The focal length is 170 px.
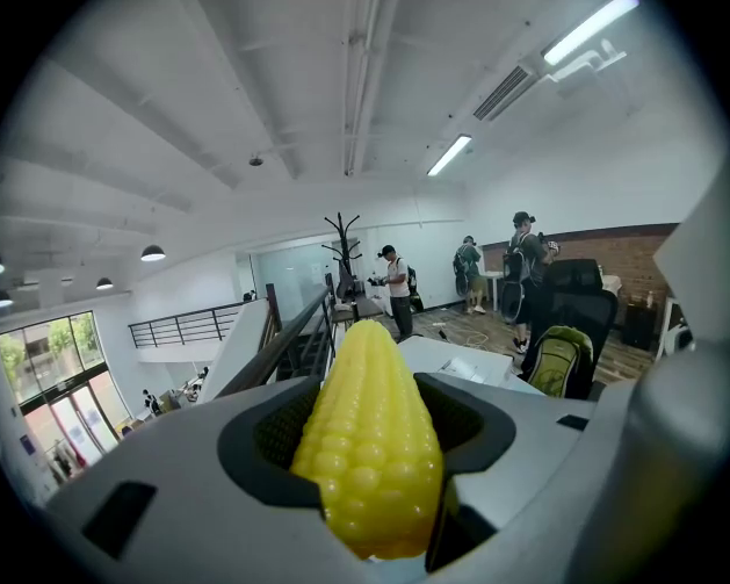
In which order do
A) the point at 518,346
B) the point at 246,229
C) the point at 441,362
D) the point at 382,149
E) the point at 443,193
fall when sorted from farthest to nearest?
the point at 443,193, the point at 246,229, the point at 382,149, the point at 518,346, the point at 441,362

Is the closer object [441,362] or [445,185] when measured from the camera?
[441,362]

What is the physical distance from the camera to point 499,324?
8.654ft

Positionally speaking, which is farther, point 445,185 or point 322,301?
point 445,185

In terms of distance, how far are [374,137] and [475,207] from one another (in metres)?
2.870

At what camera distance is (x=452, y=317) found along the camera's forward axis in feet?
11.303

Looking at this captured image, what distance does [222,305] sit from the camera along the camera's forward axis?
356.0cm

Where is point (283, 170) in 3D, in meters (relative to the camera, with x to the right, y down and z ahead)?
(-1.645, -2.485, 2.962)

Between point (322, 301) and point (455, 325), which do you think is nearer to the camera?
point (322, 301)

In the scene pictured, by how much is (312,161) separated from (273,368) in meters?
3.836

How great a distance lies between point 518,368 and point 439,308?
2698 millimetres

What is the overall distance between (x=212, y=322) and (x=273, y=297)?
189.2 centimetres

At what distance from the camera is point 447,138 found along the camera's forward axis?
2.344 meters

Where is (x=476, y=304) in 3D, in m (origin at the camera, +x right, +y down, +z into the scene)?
(2.511, 0.286, 3.578)

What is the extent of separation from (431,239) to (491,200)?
5.417ft

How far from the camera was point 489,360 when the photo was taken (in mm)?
328

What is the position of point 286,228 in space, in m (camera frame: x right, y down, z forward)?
(-1.717, -1.397, 3.517)

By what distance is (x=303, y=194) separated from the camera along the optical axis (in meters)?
3.452

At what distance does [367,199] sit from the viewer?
363.4cm

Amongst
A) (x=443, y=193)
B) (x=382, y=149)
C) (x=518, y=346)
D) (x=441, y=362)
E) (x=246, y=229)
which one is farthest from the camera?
(x=443, y=193)

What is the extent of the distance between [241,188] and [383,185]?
3235 millimetres

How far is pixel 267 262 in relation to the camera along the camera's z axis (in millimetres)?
4611

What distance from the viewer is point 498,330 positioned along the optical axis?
2460 mm
